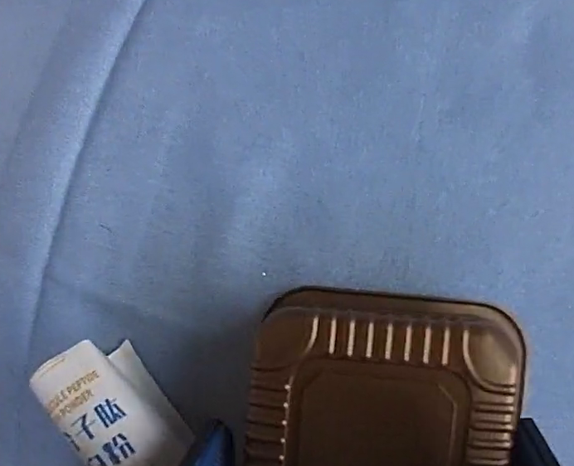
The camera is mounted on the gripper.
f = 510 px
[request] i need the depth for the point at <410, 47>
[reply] 136 millimeters
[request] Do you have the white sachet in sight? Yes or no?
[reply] yes
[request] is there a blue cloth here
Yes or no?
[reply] yes
